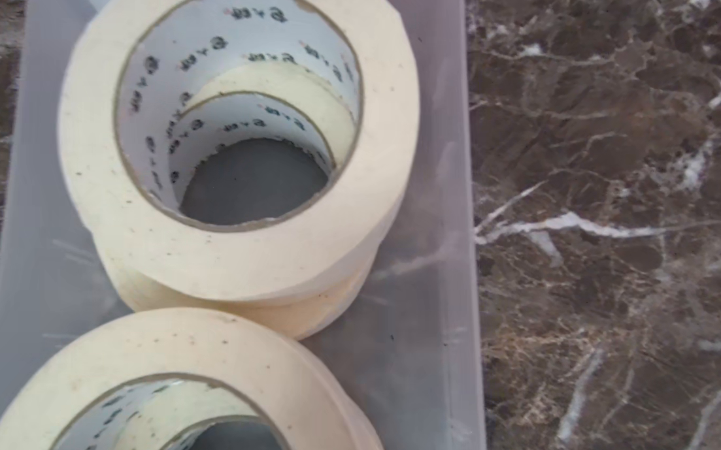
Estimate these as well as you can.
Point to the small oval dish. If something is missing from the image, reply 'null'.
null
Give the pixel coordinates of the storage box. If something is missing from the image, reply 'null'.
(438,252)
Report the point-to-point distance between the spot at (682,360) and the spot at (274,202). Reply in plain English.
~199 mm
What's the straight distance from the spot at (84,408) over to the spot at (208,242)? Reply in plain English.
Just about 56 mm.
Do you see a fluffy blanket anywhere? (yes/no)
No.
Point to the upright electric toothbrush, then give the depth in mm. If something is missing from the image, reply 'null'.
null
